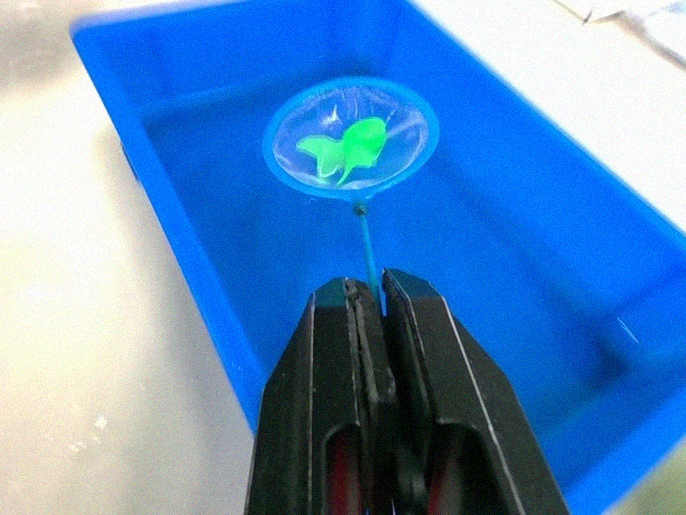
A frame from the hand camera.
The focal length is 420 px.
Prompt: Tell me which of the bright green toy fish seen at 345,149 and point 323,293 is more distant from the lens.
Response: The bright green toy fish seen at 345,149 lies farther out.

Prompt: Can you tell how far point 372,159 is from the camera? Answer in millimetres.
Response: That's 177 millimeters.

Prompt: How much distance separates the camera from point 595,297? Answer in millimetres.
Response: It's about 212 millimeters away.

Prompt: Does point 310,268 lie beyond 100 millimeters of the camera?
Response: Yes.

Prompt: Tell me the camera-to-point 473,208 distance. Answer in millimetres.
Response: Depth: 252 millimeters.

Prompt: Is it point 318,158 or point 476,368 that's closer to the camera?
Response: Point 476,368 is in front.

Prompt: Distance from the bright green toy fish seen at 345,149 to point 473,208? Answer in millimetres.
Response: Somewhere around 106 millimeters.

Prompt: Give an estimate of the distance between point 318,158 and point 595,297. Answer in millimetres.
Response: Estimated: 156 millimeters.

